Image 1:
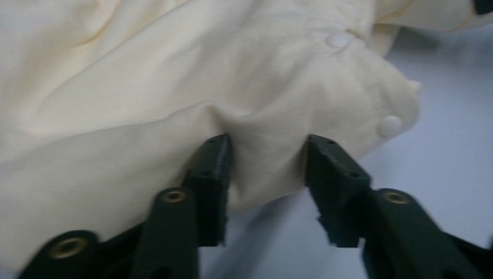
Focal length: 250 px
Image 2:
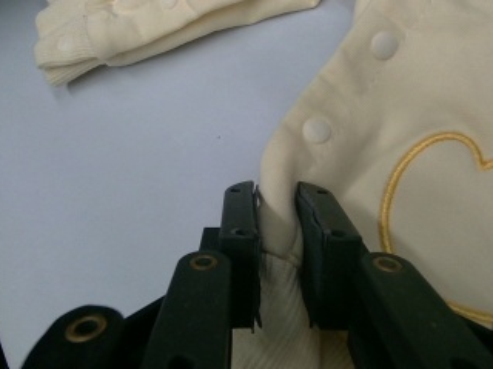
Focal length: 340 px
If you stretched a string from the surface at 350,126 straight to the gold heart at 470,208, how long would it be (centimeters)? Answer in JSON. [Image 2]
{"value_cm": 4.0}
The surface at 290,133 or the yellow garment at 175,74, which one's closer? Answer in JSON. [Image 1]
{"value": "surface at 290,133"}
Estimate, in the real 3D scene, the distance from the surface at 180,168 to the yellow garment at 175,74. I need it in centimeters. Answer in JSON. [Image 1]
{"value_cm": 5.2}
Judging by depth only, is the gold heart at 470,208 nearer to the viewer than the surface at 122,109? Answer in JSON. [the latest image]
{"value": true}
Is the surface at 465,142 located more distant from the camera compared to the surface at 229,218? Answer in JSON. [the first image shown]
{"value": true}
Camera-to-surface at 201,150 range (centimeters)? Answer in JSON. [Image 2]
{"value_cm": 15.0}
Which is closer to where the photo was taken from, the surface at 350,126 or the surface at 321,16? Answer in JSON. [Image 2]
{"value": "surface at 350,126"}
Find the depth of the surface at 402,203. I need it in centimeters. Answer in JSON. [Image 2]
{"value_cm": 9.5}
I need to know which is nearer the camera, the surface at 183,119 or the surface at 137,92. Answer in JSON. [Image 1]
{"value": "surface at 183,119"}
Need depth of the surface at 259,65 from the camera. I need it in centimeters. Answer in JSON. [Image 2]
{"value_cm": 15.6}
